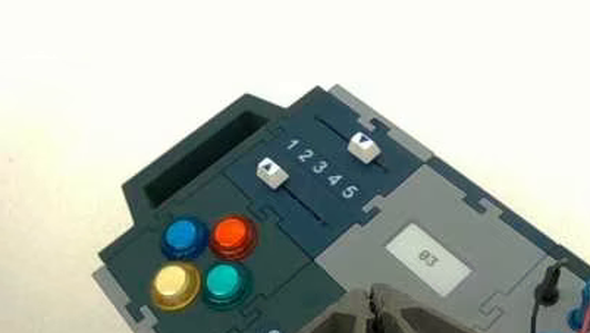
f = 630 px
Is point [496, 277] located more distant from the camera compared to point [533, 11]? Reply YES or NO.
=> NO
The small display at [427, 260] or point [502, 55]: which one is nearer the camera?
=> small display at [427, 260]
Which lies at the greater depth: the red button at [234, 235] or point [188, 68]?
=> point [188, 68]
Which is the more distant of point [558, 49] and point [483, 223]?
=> point [558, 49]
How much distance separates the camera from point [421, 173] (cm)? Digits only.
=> 40.2
